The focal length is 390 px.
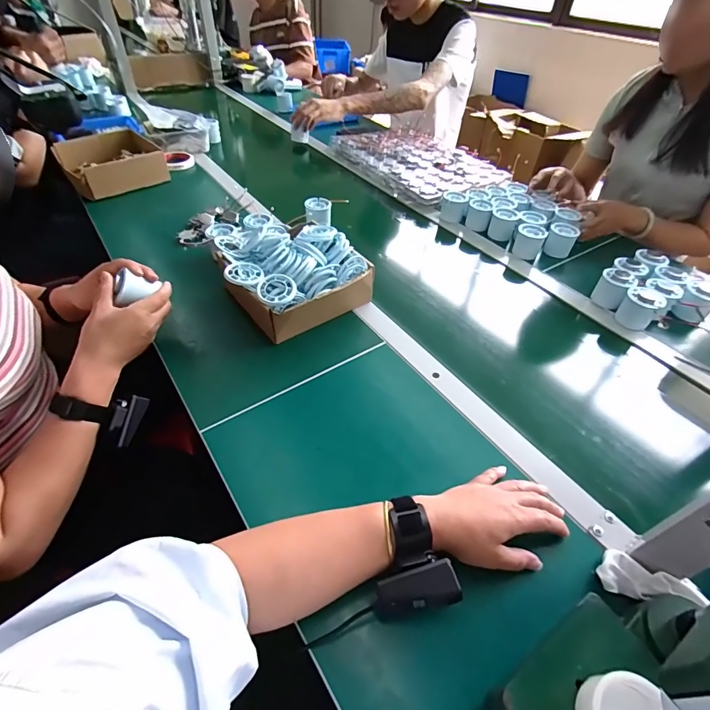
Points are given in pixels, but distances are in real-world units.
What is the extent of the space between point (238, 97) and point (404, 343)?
1828 mm

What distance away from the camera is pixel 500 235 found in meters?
0.886

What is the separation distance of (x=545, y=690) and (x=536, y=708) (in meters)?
0.015

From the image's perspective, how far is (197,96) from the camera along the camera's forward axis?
1964mm

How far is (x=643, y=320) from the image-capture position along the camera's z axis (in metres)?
0.666

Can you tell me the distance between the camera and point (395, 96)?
1265 mm

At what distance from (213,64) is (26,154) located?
1.104m

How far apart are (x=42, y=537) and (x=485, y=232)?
939 mm

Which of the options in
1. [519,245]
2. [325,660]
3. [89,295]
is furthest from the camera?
[519,245]

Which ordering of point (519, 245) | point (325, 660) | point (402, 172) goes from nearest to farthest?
1. point (325, 660)
2. point (519, 245)
3. point (402, 172)

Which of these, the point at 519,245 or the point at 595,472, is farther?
the point at 519,245

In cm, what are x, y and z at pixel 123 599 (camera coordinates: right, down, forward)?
(-15.0, 15.8, 25.6)

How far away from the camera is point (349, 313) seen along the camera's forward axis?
0.668 m

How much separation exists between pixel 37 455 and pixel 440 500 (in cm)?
44.9

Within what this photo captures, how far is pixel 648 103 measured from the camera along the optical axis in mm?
932

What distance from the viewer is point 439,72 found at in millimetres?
1331

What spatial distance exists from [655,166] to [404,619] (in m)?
1.044

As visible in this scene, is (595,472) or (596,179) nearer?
(595,472)

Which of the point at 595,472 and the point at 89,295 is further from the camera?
the point at 89,295

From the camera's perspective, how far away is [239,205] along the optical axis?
0.956 metres

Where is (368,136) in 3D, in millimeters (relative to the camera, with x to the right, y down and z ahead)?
(43, -688, 1243)

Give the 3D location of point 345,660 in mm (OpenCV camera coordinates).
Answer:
(-9, 279, 361)

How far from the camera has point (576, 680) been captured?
1.003 feet
